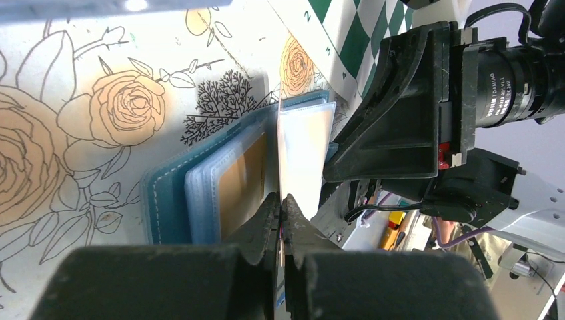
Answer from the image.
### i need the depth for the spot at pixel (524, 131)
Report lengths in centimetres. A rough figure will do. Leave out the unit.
56

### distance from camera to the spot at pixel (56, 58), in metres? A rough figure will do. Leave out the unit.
0.08

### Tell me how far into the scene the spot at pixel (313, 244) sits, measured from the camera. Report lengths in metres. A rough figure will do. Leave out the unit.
0.08

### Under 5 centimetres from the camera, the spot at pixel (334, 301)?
yes

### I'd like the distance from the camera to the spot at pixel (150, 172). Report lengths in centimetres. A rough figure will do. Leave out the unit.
11

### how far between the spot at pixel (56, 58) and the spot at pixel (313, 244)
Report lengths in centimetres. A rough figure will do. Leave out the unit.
9

